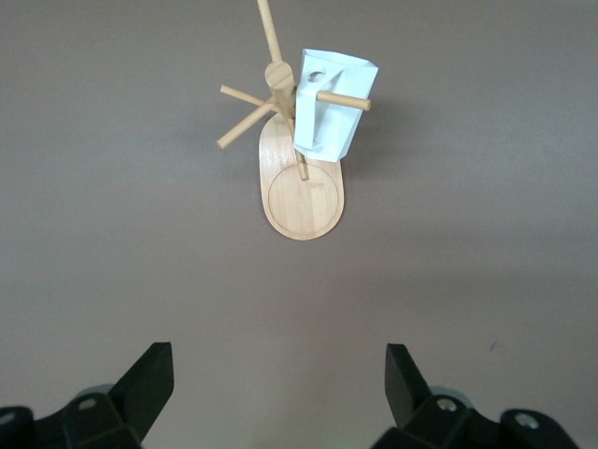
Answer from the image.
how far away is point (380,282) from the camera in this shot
63.2cm

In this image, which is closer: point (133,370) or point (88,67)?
Point (133,370)

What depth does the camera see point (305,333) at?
64.8cm

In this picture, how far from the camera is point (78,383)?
67.4cm

